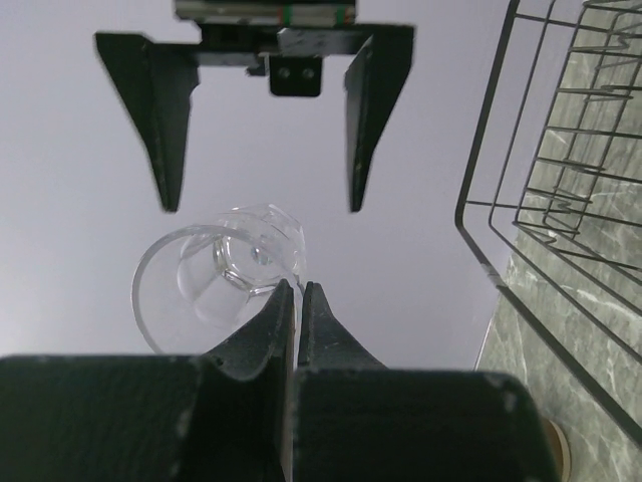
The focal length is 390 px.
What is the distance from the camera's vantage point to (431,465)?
29mm

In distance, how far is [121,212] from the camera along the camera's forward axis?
1.781ft

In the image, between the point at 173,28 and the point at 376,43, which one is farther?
the point at 173,28

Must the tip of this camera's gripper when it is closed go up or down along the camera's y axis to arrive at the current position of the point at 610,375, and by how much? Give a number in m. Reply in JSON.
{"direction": "down", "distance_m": 0.095}

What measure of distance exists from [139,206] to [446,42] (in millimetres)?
466

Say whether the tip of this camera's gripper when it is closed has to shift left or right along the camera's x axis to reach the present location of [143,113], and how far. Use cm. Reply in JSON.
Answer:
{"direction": "left", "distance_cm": 7.1}

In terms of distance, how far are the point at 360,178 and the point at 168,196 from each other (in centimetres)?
9.1

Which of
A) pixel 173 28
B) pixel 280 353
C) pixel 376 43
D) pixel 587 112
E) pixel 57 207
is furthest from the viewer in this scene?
pixel 57 207

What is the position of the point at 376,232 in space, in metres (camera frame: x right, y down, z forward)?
(0.085, -0.016, 0.588)

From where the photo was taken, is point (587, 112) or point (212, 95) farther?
point (212, 95)

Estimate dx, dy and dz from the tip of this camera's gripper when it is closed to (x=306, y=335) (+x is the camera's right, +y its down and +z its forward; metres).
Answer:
(0.003, 0.004, -0.058)

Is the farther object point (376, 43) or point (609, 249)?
point (609, 249)

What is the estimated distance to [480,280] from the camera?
0.60 m

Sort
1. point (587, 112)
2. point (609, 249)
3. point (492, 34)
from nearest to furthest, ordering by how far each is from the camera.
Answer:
point (609, 249)
point (587, 112)
point (492, 34)

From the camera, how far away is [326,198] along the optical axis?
578 mm

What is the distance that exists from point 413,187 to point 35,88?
51.7cm

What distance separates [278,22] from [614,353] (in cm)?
36.8

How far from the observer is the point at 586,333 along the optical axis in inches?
14.62

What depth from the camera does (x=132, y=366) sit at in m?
0.03

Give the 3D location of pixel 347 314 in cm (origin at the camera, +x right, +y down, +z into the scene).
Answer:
(4.5, 11.4, 63.0)

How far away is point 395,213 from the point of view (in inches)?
22.75

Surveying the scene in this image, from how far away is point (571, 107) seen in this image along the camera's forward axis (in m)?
0.46

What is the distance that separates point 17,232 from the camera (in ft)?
1.83

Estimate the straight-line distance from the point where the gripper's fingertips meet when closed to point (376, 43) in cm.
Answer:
11.2

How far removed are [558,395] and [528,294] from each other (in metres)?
0.13

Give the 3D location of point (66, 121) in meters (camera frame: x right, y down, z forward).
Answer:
(-0.330, -0.160, 0.507)

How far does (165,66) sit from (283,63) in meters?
0.13
